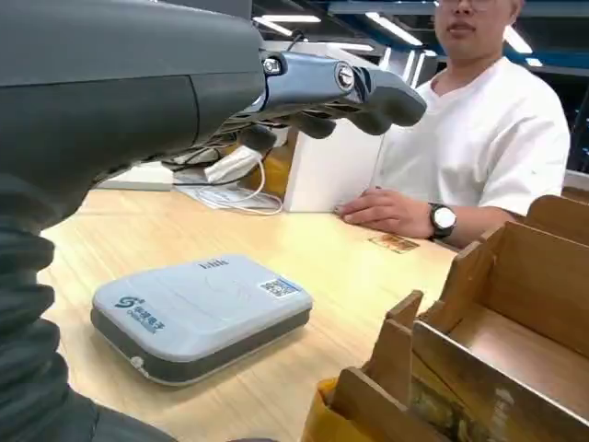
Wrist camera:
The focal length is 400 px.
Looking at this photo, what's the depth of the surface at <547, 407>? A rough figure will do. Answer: 8 centimeters.
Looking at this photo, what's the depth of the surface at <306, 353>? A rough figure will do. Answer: 26 centimeters.
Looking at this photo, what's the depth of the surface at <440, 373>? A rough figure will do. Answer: 10 centimeters.
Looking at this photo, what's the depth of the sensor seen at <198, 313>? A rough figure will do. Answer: 23 centimeters.
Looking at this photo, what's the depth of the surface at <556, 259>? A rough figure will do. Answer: 19 centimeters.
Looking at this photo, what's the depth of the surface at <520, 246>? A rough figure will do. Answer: 20 centimeters.
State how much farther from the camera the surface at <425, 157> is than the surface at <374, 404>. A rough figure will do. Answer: 75 centimeters.
